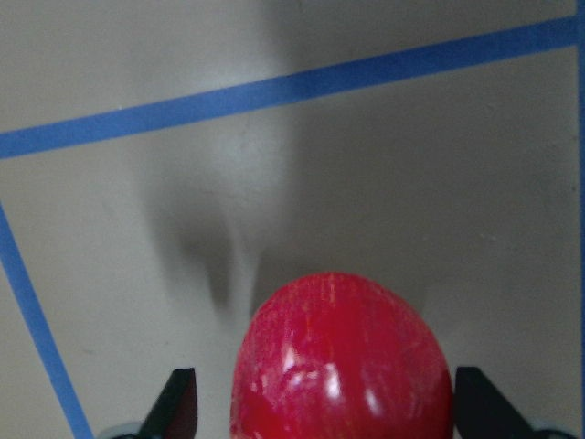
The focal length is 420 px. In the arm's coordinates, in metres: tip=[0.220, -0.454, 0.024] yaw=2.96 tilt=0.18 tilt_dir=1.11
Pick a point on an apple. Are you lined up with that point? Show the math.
Apple: pixel (342, 356)
Going straight down, the gripper lands at: (326, 336)
Offset right in the image ≈ 0.004 m
Offset up in the image ≈ 0.024 m (measured in the arm's xy plane; from this camera angle, the point appears below the landing spot)
Image right, in the arm's axes = (cos(yaw), sin(yaw)) = (cos(2.96), sin(2.96)) = (-0.984, 0.181)
Image up, in the arm's axes = (-sin(yaw), cos(yaw)) = (-0.181, -0.984)
Move = offset right × image right + offset up × image up = 0.004 × (-0.984, 0.181) + 0.024 × (-0.181, -0.984) = (-0.008, -0.023) m
New position = tip + move = (0.220, -0.454) + (-0.008, -0.023) = (0.212, -0.477) m
Distance to move = √((-0.008)² + (-0.023)²) = 0.024 m
Lined up (within 0.02 m)? 0.024 ≥ 0.02, so no
